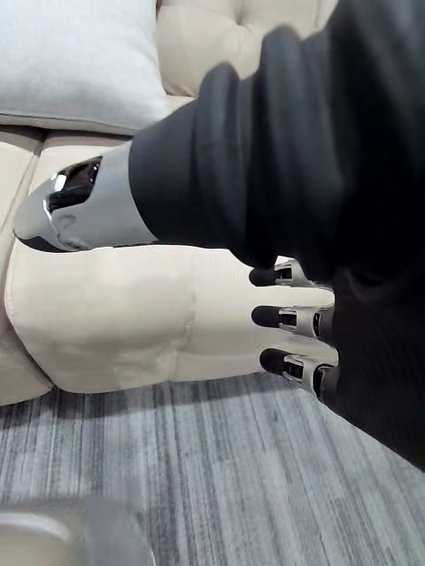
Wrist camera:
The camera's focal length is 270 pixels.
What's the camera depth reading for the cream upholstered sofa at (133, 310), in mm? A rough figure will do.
approximately 358 mm
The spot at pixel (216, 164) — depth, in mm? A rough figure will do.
approximately 55 mm
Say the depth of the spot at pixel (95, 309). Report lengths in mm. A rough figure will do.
approximately 342 mm
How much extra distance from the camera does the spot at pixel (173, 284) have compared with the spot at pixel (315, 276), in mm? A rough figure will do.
approximately 306 mm
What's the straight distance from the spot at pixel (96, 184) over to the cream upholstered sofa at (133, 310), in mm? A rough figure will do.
approximately 305 mm
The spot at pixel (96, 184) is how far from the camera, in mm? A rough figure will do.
approximately 68 mm
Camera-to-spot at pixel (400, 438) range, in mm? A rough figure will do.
approximately 71 mm
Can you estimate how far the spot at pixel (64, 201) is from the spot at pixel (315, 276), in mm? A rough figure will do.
approximately 70 mm
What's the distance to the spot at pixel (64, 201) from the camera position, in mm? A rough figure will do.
approximately 74 mm
